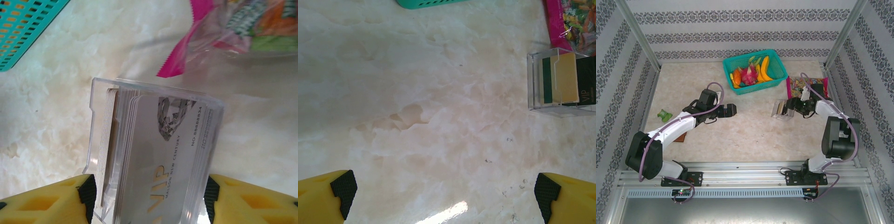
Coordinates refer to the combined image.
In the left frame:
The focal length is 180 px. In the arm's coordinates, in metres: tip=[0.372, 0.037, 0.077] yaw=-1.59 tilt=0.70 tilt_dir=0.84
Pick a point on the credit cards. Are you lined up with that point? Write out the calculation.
Credit cards: pixel (159, 154)
Going straight down, the gripper lands at: (150, 183)
Error right in the image ≈ 0.007 m
Error up in the image ≈ 0.017 m
Image right, in the arm's axes = (cos(yaw), sin(yaw)) = (cos(-1.59), sin(-1.59)) = (-0.019, -1.000)
Image up, in the arm's axes = (-sin(yaw), cos(yaw)) = (1.000, -0.019)
Move = error right * image right + error up * image up = 0.007 * (-0.019, -1.000) + 0.017 * (1.000, -0.019) = (0.017, -0.007) m
New position = tip + move = (0.372, 0.037) + (0.017, -0.007) = (0.389, 0.030) m
Length of the move = sqrt(0.017^2 + (-0.007)^2) = 0.018 m
Lined up (within 0.02 m)? 0.018 < 0.02, so yes
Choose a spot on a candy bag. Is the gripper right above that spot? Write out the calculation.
Candy bag: pixel (242, 24)
Going straight down, the gripper lands at: (150, 183)
Error right in the image ≈ 0.038 m
Error up in the image ≈ 0.088 m
Image right, in the arm's axes = (cos(yaw), sin(yaw)) = (cos(-1.59), sin(-1.59)) = (-0.019, -1.000)
Image up, in the arm's axes = (-sin(yaw), cos(yaw)) = (1.000, -0.019)
Move = error right * image right + error up * image up = 0.038 * (-0.019, -1.000) + 0.088 * (1.000, -0.019) = (0.087, -0.040) m
New position = tip + move = (0.372, 0.037) + (0.087, -0.040) = (0.459, -0.003) m
Length of the move = sqrt(0.087^2 + (-0.040)^2) = 0.096 m
Lined up (within 0.02 m)? 0.096 >= 0.02, so no
